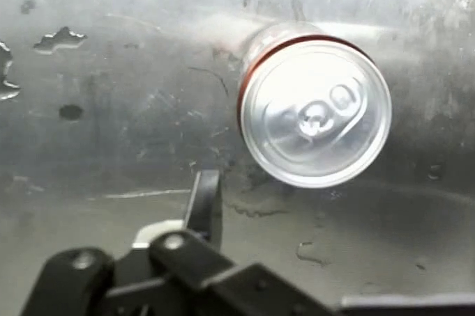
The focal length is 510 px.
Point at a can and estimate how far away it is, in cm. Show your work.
Pixel: (315, 96)
Edge pixels: (303, 187), (325, 33)
Size in pixels = √((325 - 303)² + (187 - 33)²) = 156 px
Actual size ≈ 5.6 cm
Distance = focal length · actual size / size in pixels = 510 · 5.6 / 156 = 18.3 cm
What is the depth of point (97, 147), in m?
0.288
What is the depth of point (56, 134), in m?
0.285
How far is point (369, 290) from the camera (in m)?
0.322
